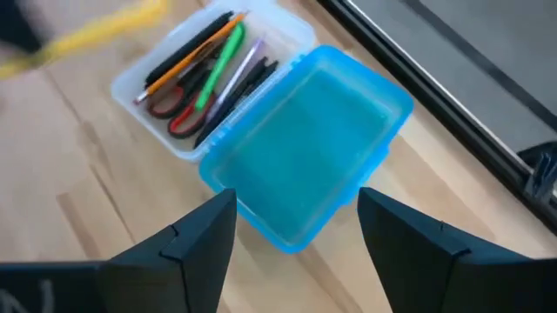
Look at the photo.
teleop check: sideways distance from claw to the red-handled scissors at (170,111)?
0.135 meters to the left

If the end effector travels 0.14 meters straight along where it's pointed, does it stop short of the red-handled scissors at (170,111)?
yes

